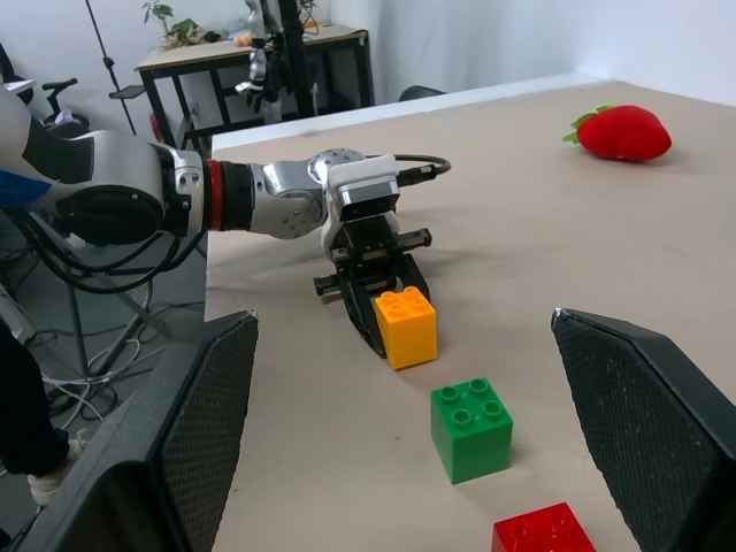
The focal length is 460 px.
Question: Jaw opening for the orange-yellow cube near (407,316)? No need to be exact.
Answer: Approx. 3cm

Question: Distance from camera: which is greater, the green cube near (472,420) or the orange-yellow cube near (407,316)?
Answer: The orange-yellow cube

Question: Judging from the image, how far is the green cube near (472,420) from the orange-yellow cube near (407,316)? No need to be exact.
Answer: Approx. 8cm

